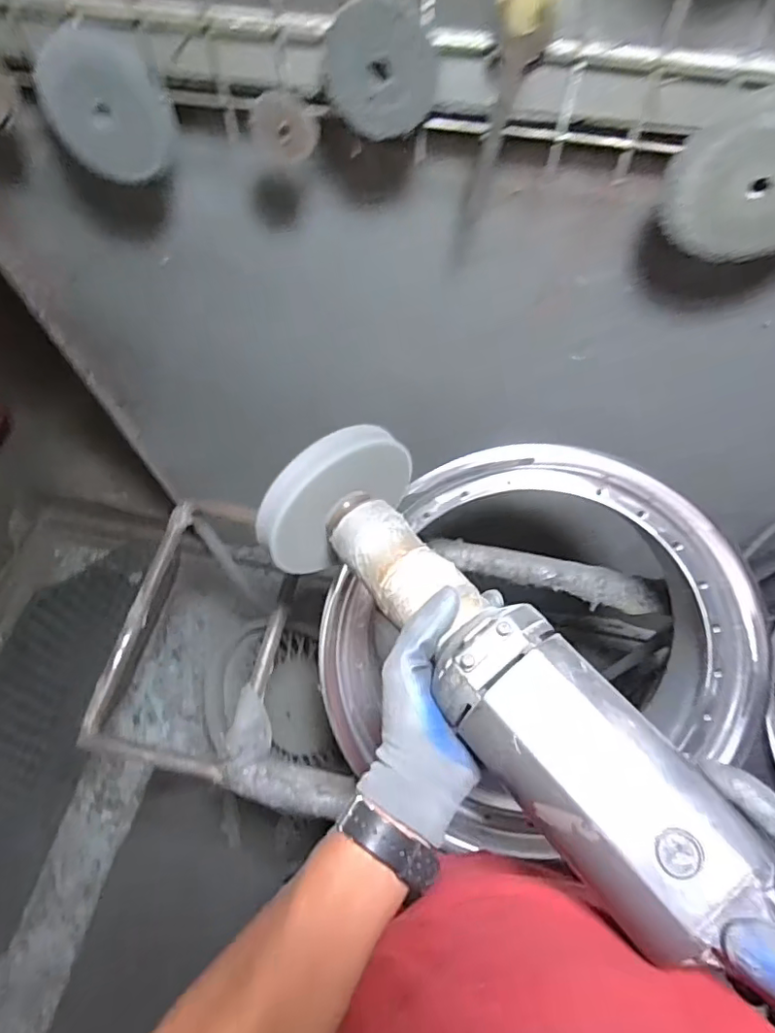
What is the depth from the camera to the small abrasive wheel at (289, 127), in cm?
45.9
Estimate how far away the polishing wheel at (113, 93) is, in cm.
47.2
